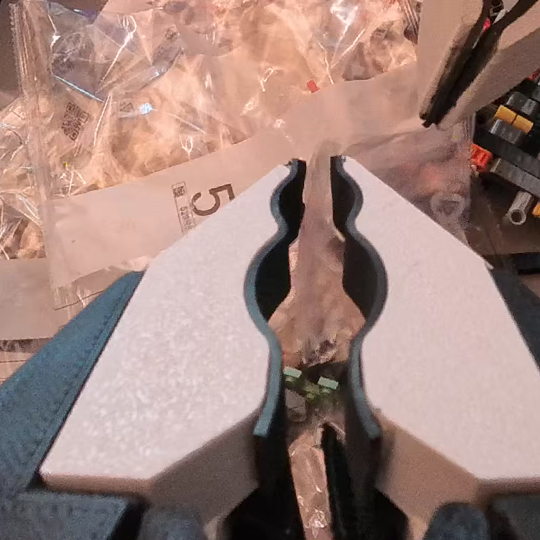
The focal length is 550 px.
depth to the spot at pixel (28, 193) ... 293 millimetres.
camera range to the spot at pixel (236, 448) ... 71 millimetres.
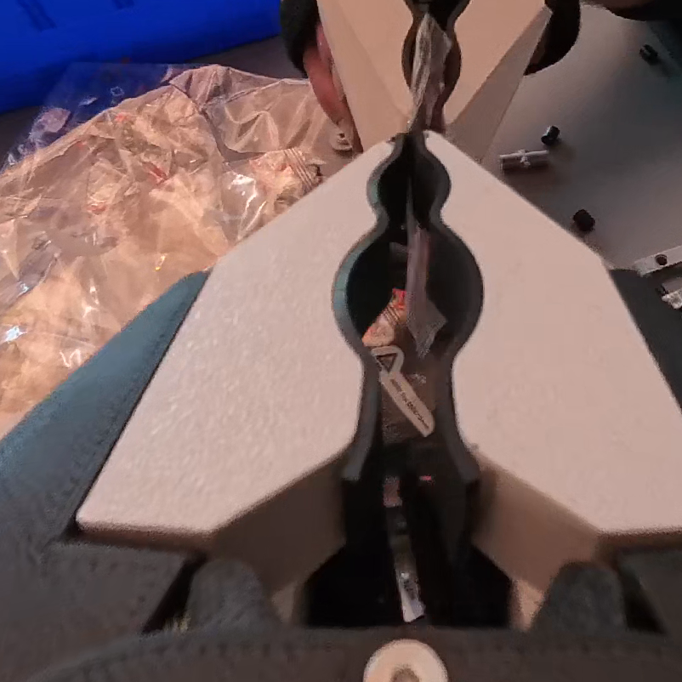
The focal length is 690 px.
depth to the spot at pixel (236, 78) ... 365 millimetres.
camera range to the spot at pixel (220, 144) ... 359 millimetres.
